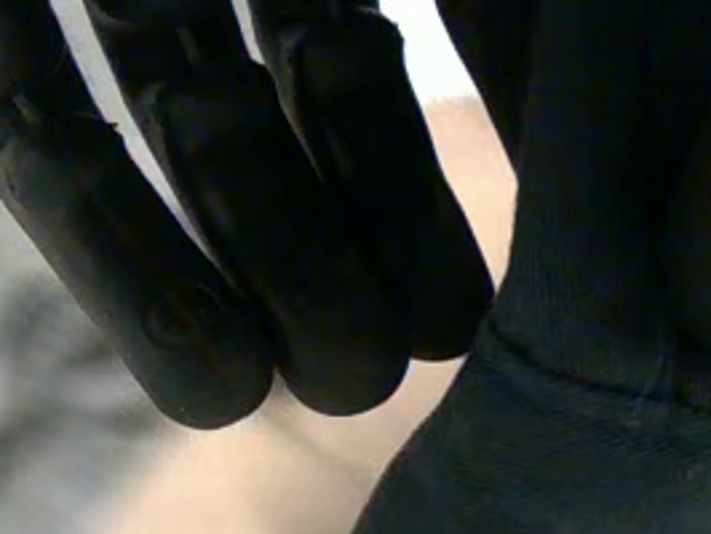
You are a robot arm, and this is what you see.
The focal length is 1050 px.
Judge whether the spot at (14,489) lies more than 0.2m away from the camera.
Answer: Yes
